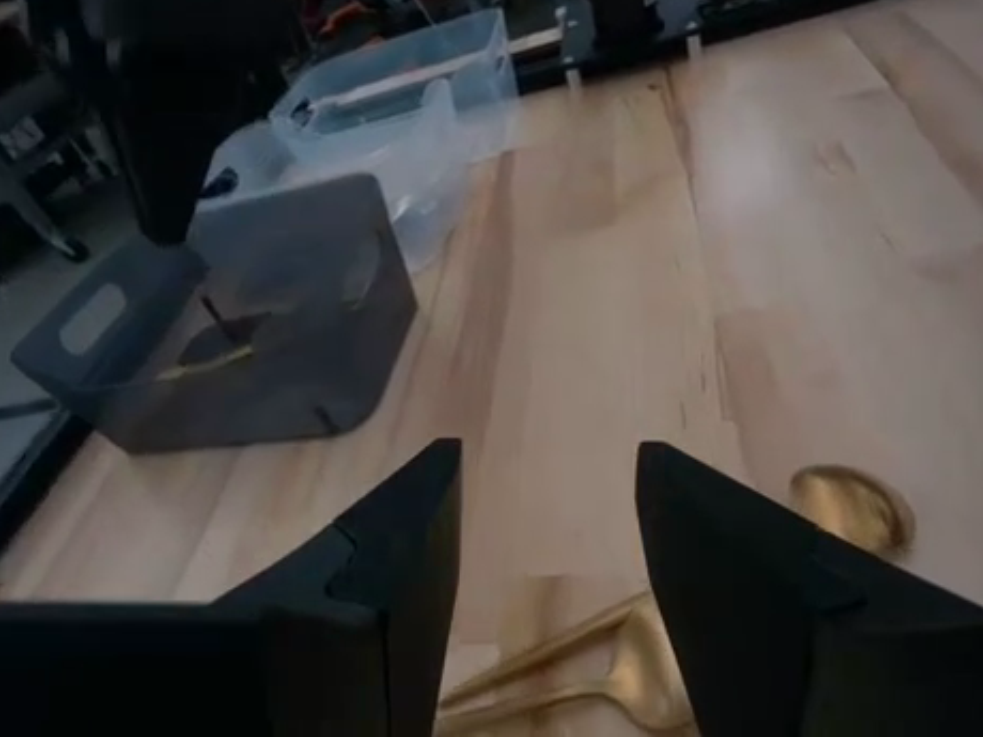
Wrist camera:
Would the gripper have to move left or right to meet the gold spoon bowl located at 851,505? Right
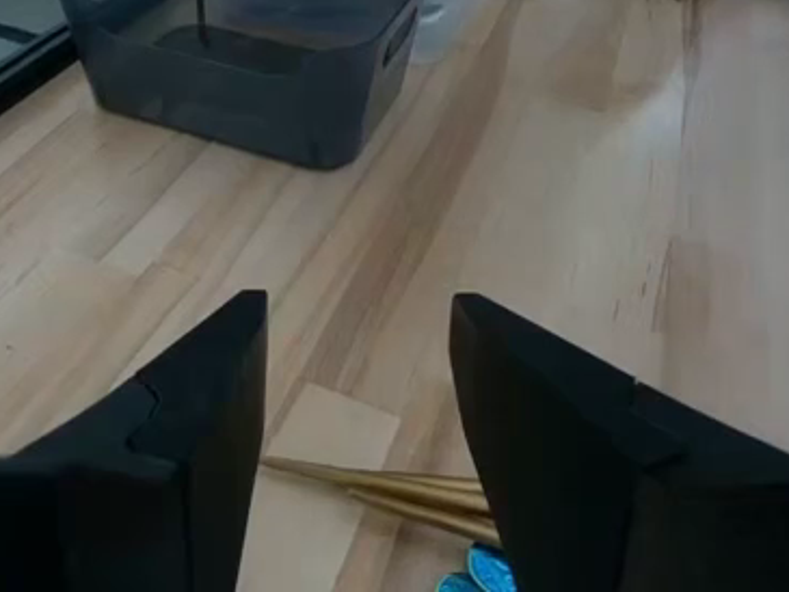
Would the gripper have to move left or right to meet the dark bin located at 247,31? Left
